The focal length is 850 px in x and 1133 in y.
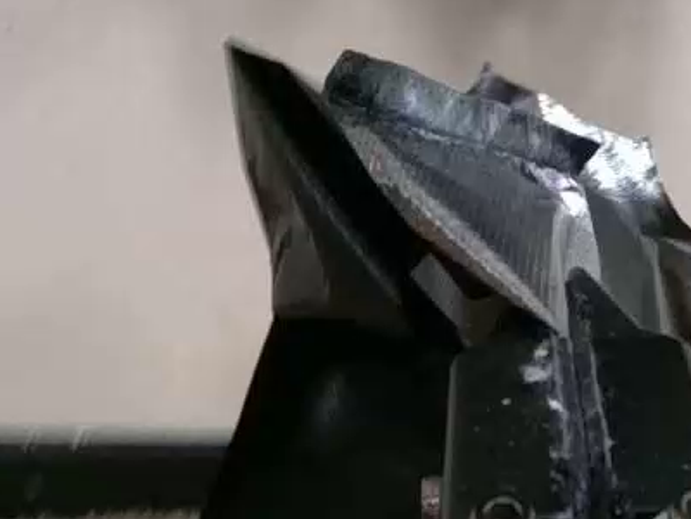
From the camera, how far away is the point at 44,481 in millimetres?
611

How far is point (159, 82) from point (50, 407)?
195 millimetres

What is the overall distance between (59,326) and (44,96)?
121mm

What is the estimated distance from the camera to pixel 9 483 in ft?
1.990

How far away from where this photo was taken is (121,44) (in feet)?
1.601

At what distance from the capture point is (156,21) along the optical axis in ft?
1.587

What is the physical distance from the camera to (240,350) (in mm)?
592

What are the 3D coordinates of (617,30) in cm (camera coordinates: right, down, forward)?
(17.3, -10.9, 51.3)

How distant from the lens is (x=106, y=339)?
1.892 ft

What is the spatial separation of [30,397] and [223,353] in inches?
4.78

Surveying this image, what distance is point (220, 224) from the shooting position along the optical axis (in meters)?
0.549

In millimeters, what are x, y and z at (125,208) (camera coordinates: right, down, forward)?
(-128, -23, 535)

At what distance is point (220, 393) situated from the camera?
0.609 m

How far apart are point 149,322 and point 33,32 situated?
0.159 metres

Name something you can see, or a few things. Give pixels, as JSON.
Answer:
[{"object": "bag", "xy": [441, 175]}]
